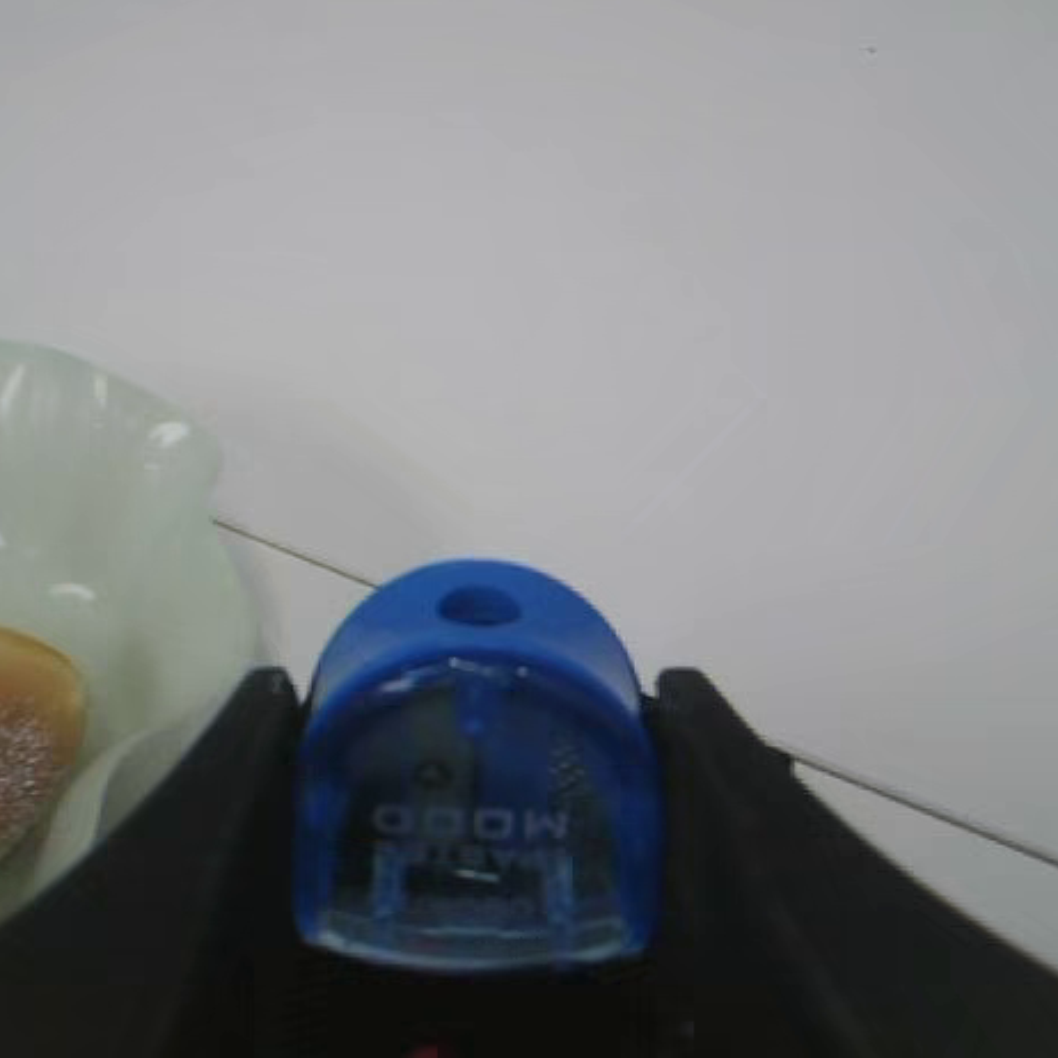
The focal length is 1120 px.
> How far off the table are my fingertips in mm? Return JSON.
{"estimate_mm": 154}
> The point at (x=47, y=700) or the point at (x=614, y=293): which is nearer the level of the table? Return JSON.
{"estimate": "point at (x=614, y=293)"}
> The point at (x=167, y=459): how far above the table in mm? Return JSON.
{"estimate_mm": 47}
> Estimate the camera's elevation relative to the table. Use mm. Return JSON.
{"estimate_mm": 255}
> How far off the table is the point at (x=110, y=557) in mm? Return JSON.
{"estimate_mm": 22}
